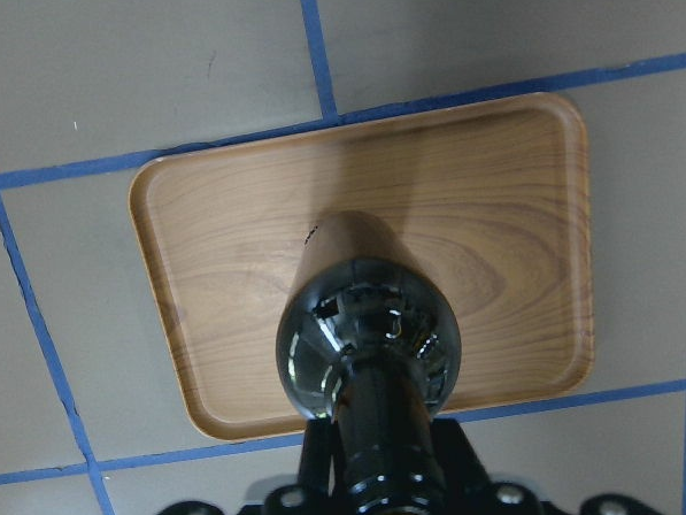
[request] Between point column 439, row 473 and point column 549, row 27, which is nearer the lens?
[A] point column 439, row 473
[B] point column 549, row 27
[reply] A
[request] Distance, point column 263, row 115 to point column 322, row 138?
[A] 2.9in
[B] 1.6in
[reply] B
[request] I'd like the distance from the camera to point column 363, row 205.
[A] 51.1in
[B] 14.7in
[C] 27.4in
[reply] B
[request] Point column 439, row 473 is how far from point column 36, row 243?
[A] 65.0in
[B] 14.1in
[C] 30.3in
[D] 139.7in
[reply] B
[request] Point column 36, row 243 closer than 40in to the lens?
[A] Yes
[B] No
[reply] A
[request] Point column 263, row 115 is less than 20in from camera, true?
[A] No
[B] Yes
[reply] B
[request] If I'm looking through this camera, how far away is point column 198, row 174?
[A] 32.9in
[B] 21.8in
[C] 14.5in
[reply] C
